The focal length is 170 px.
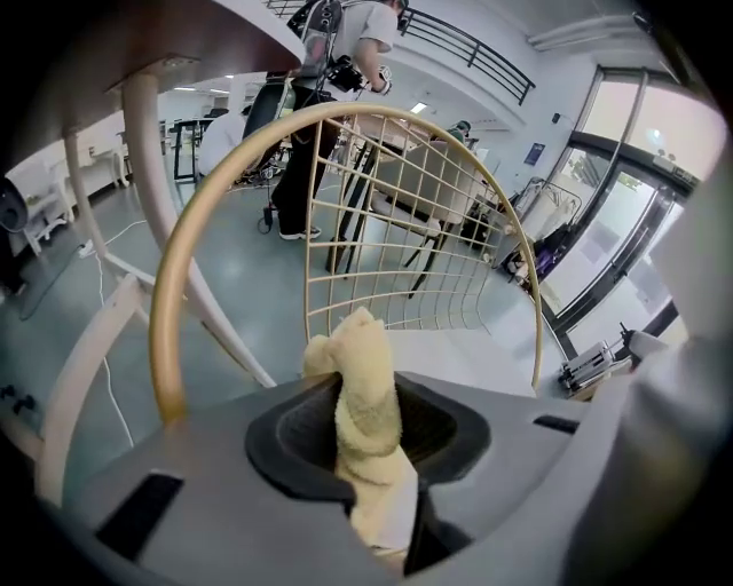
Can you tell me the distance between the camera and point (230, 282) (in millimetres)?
815

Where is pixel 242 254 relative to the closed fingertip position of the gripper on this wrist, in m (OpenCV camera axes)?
(-0.795, -0.264, 0.851)

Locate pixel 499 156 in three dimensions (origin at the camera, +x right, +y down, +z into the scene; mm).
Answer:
(2926, -2843, 2580)

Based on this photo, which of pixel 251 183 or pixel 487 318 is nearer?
pixel 487 318

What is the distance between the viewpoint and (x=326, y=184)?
2.26 meters

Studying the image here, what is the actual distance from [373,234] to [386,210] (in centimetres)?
86.2

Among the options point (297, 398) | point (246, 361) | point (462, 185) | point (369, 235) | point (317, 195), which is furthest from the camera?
point (317, 195)

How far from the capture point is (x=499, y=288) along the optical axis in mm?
1790

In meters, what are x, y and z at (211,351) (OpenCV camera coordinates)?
(-0.649, 0.275, 0.559)

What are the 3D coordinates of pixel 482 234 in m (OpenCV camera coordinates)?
(1.846, -0.835, 2.314)

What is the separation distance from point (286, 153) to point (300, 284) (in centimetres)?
416.8

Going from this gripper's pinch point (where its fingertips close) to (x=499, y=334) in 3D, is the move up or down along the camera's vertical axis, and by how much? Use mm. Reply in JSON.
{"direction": "down", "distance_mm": 334}

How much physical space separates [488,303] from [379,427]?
1797mm

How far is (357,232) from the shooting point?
2.890 ft

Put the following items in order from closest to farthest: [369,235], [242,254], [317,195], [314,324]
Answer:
[314,324] → [242,254] → [369,235] → [317,195]

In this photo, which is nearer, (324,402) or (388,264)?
(324,402)

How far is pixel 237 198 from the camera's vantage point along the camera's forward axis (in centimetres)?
141.3

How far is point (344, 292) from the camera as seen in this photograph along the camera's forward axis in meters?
0.96

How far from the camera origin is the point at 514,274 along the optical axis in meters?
1.97

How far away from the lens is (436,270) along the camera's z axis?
1502 mm

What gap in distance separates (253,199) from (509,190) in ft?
13.04

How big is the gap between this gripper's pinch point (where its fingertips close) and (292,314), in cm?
78.6

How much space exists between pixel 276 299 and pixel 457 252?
2178 mm

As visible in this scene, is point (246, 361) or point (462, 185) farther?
point (462, 185)

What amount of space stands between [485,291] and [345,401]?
77.80 inches

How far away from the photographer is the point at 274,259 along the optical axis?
99.5 centimetres

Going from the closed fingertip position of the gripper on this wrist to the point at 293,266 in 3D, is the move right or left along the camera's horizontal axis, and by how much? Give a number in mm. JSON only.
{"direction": "left", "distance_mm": 438}
